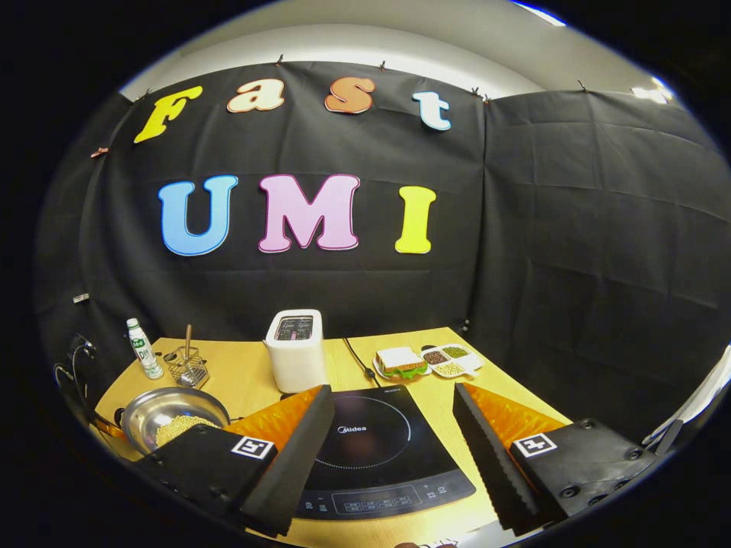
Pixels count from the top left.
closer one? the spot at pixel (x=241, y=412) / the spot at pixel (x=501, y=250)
the spot at pixel (x=241, y=412)

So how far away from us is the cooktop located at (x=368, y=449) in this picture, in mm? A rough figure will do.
~315 mm

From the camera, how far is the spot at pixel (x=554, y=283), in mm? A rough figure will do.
~795 mm

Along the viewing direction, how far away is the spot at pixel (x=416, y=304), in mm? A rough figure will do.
~1080 mm

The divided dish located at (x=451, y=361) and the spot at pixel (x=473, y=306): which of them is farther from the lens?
the spot at pixel (x=473, y=306)

